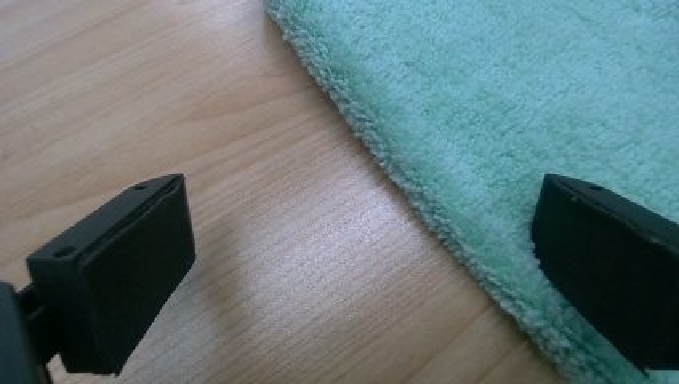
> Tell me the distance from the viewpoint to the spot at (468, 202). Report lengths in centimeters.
9.0
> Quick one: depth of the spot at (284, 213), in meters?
0.105
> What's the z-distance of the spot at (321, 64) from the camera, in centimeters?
10.7
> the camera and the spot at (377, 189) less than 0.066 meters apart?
No
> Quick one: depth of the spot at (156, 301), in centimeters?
7.0
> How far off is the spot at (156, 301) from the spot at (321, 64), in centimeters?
7.9
